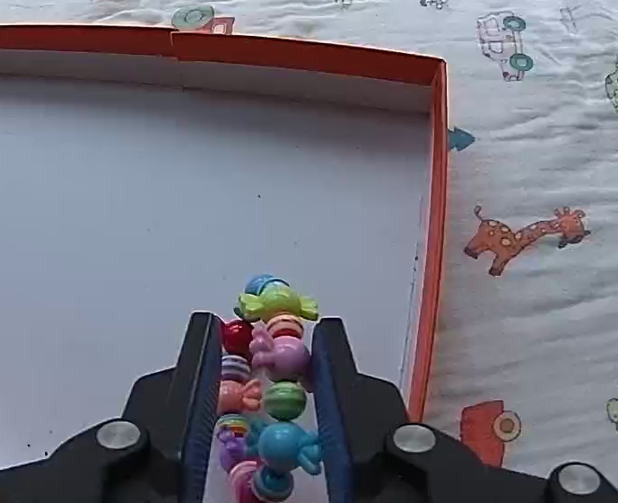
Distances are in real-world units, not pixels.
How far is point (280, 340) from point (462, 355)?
7.4 cm

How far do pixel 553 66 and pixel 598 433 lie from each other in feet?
0.570

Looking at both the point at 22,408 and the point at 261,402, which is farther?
the point at 22,408

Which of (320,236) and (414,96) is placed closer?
(320,236)

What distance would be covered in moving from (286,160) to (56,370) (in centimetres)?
11.7

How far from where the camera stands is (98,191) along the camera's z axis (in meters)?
0.209

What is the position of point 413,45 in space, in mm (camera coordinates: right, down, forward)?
(53, -99, 252)

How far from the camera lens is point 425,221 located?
0.647ft

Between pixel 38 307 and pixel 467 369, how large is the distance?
0.150 metres

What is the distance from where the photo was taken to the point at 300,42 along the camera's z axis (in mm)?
212

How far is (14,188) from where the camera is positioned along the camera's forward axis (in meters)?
0.211

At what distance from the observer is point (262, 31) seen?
25.8cm

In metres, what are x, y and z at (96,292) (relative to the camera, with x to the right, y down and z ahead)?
(-0.075, 0.016, 0.186)

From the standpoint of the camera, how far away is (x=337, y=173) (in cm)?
21.0

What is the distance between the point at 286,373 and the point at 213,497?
0.056 m

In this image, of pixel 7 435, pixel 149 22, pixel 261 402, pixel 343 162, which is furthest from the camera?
pixel 149 22

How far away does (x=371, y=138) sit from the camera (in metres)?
0.219

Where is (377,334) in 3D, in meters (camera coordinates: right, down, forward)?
(0.022, 0.027, 0.176)

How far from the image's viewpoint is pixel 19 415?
16.2 cm

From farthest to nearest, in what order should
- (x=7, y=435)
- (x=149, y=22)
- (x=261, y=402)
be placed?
(x=149, y=22) > (x=7, y=435) > (x=261, y=402)

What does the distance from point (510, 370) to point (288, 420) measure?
0.085 m

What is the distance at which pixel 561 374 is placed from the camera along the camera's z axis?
0.168 meters

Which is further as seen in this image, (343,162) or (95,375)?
(343,162)
